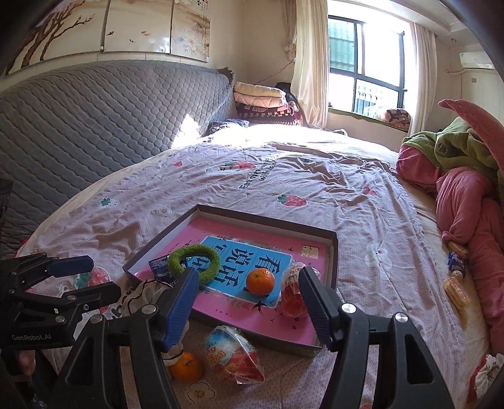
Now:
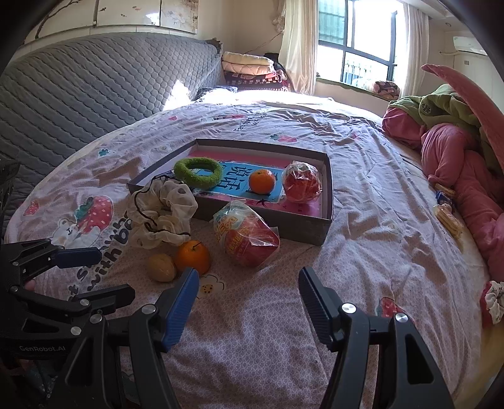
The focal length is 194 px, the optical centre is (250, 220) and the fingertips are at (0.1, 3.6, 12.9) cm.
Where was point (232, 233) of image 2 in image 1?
[220, 368]
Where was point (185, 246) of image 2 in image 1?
[179, 360]
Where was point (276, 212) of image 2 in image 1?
[268, 336]
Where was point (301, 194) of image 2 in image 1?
[298, 310]
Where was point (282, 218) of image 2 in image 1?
[273, 341]
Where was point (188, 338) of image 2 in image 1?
out of view
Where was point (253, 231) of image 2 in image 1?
[240, 368]
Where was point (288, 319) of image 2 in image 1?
out of view
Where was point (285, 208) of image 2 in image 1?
[281, 318]
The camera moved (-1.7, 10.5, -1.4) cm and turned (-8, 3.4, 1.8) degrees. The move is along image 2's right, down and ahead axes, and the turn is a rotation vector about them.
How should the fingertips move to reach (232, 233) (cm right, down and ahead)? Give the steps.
In image 1: (220, 368)
Lens distortion: too large to triangulate
Depth by eye ≈ 17.0 cm
Right of the camera = (x − centre x) × depth / focal length = (232 − 250) × 17.0 / 194 = -1.6 cm
Down from the camera = (y − centre y) × depth / focal length = (233 − 220) × 17.0 / 194 = 1.1 cm
Offset = (right, down, depth) − fingertips = (-1.6, 1.1, 17.0) − (0.1, 3.6, 12.9) = (-1.7, -2.5, 4.1) cm
Between the fingers? no
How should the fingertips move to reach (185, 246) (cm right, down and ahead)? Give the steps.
In image 1: (179, 360)
Lens distortion: too large to triangulate
Depth by eye ≈ 18.8 cm
Right of the camera ≈ -6.5 cm
Down from the camera ≈ 2.6 cm
Offset = (right, down, depth) − fingertips = (-6.5, 2.6, 18.8) − (0.1, 3.6, 12.9) = (-6.6, -1.0, 5.9) cm
Between the fingers? no
